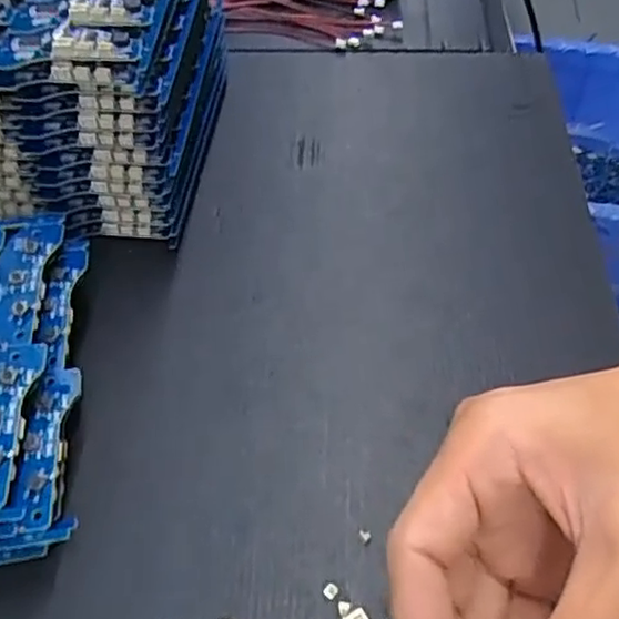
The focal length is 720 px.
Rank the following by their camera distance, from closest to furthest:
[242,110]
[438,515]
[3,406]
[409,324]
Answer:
[438,515] → [3,406] → [409,324] → [242,110]

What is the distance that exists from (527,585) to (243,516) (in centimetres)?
12.7

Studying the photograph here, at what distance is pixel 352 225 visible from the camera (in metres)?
0.403

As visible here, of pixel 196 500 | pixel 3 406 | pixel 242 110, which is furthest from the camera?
pixel 242 110

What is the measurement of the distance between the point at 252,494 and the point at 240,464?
0.56 inches

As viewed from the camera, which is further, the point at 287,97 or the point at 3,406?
the point at 287,97

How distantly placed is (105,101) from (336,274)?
146 mm

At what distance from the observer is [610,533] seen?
187 millimetres

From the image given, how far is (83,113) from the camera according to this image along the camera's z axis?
0.329 m

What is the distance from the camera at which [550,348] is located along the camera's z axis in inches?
14.07

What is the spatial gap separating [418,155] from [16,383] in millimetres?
264

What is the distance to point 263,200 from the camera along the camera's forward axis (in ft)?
1.363

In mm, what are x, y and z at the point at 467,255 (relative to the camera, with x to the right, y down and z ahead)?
(86, -30, 388)

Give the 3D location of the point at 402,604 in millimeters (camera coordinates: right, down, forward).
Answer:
(24, 74, 196)

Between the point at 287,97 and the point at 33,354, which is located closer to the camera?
the point at 33,354

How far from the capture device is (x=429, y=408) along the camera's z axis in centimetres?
34.1

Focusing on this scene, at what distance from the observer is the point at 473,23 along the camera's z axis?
50.4 cm

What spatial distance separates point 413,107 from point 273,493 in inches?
10.50

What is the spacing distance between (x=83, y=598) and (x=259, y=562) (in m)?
0.067

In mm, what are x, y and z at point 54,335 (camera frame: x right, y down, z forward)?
(-110, 10, 317)

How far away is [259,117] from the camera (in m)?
0.460

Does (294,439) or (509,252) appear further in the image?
(509,252)

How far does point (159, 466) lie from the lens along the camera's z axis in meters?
0.323
